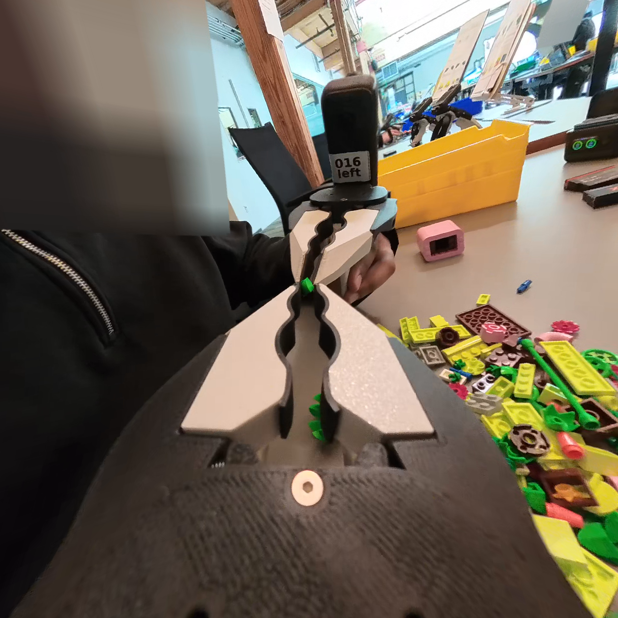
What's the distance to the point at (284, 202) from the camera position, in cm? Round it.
125 cm

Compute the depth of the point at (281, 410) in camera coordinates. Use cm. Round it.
7 cm

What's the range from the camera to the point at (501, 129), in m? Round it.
0.47 m

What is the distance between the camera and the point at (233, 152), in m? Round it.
4.25 m

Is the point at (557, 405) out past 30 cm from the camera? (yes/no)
no

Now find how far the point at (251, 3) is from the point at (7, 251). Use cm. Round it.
201 cm

